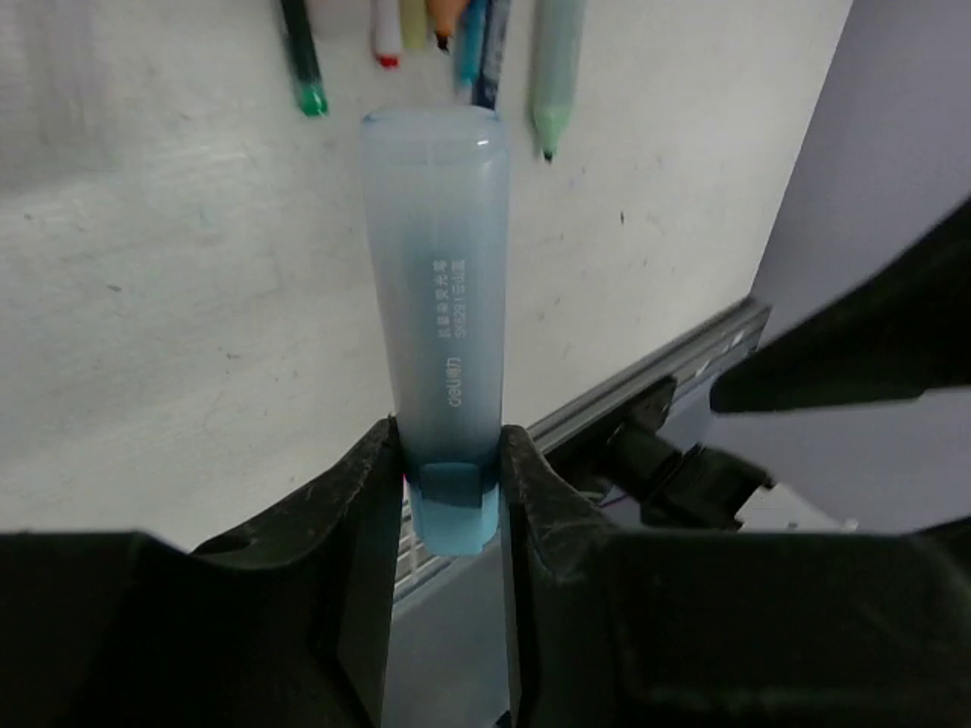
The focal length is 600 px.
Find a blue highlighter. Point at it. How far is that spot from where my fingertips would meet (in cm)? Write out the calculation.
Where the fingertips would meet: pixel (452, 437), depth ≈ 14.9 cm
Blue highlighter: pixel (433, 163), depth ≈ 8.9 cm
Ahead = object depth − fingertip depth = 8.9 − 14.9 = -6.0 cm
Right of the fingertips ≈ -0.1 cm
Down from the fingertips ≈ -4.8 cm
Total distance = √(ahead² + right² + down²) = √((-6.0)² + (-0.1)² + (-4.8)²) = 7.7 cm
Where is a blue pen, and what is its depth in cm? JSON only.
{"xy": [487, 90], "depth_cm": 26.8}
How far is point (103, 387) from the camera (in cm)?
22.3
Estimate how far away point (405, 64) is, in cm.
24.2
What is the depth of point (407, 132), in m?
0.088
